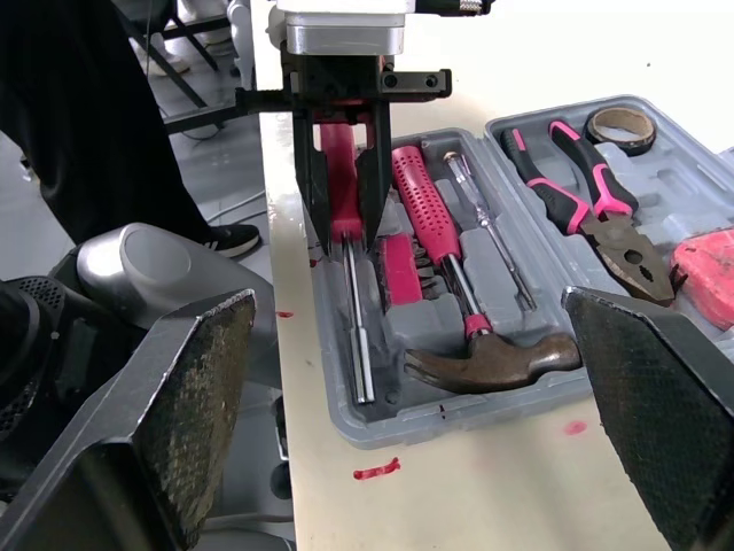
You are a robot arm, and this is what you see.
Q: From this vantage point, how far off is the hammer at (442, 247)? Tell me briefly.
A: 23.9 cm, roughly.
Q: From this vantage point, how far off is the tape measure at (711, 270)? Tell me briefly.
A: 20.8 cm, roughly.
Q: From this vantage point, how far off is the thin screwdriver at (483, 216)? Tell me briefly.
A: 25.4 cm, roughly.
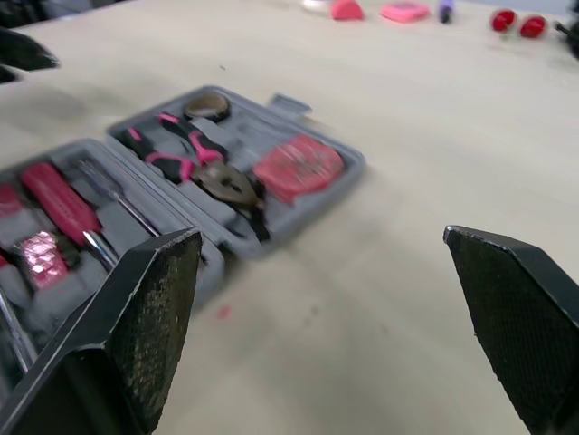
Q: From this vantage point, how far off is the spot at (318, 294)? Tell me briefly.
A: 19.0 cm, roughly.
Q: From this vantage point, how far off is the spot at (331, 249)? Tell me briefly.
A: 21.0 cm, roughly.
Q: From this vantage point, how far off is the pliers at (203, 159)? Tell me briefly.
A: 25.9 cm, roughly.
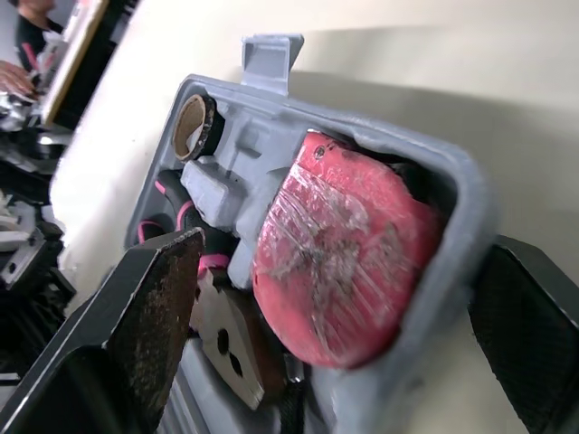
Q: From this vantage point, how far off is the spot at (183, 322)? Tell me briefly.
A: 8.5 cm, roughly.
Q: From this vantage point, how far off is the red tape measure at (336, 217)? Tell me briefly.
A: 9.2 cm, roughly.
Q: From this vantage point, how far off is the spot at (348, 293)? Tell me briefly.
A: 8.6 cm, roughly.
